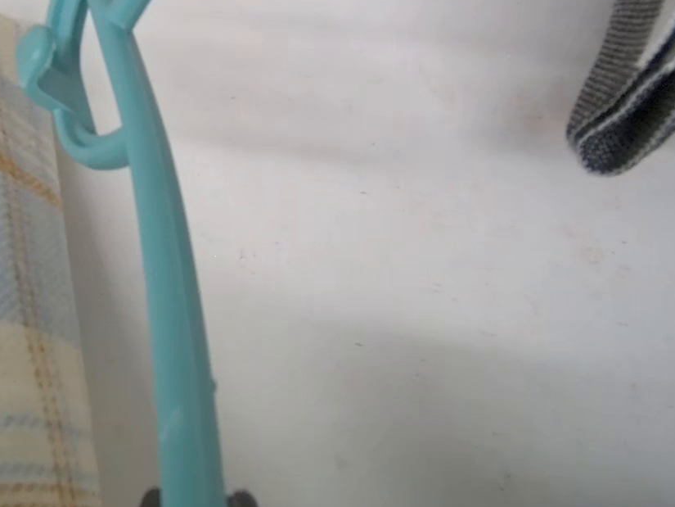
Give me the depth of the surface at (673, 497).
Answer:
I'd estimate 0.201 metres.
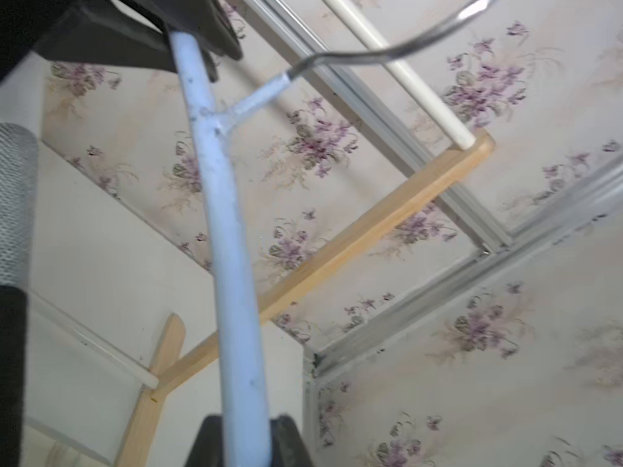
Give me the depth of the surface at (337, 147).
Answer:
I'd estimate 0.668 metres.
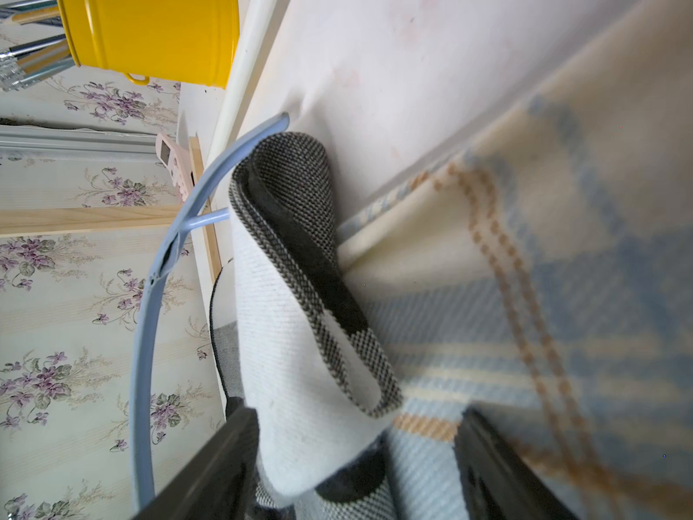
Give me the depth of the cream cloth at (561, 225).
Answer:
I'd estimate 0.064 metres.
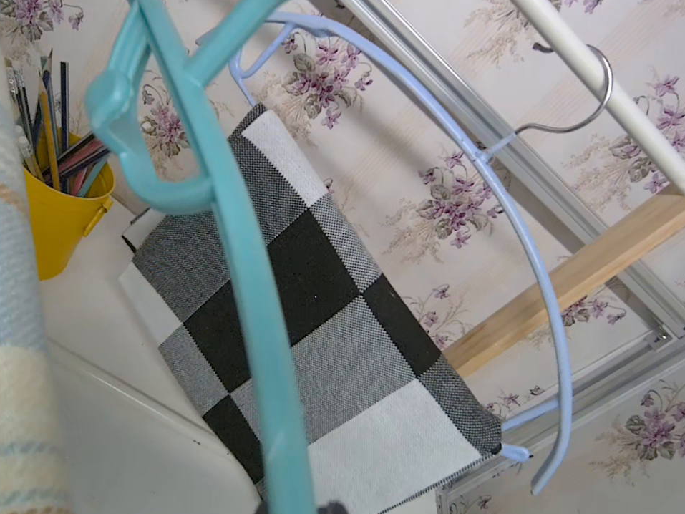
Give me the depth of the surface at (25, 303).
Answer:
I'd estimate 0.129 metres.
